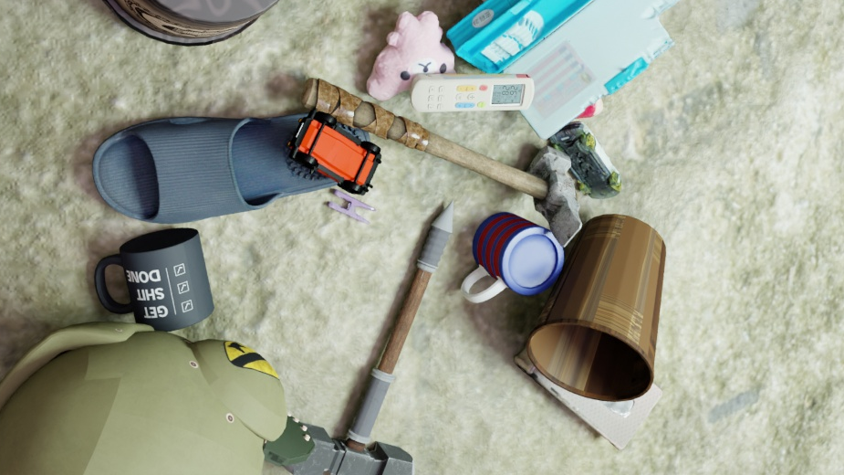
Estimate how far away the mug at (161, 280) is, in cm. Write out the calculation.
Edges: (94, 279), (209, 280)
Real size across the line of sight ≈ 10.7 cm
Apparent size = √((209 - 94)² + (280 - 279)²) = 115 px
Focal length ≈ 840 px
Distance from the camera = focal length · real size / apparent size = 840 · 10.7 / 115 = 78.2 cm
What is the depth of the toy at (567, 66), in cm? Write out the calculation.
Edges: (567, 22), (567, 120)
Real size across the line of sight ≈ 10.8 cm
Apparent size = 120 - 22 = 98 px
Distance from the camera = focal length · real size / apparent size = 840 · 10.8 / 98 = 92.6 cm
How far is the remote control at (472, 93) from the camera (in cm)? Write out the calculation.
Edges: (411, 94), (534, 91)
Real size across the line of sight ≈ 12.4 cm
Apparent size = √((534 - 411)² + (94 - 91)²) = 123 px
Distance from the camera = focal length · real size / apparent size = 840 · 12.4 / 123 = 84.7 cm
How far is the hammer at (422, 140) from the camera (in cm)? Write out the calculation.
Edges: (307, 80), (580, 226)
Real size across the line of sight ≈ 31.6 cm
Apparent size = √((580 - 307)² + (226 - 80)²) = 310 px
Distance from the camera = focal length · real size / apparent size = 840 · 31.6 / 310 = 85.6 cm
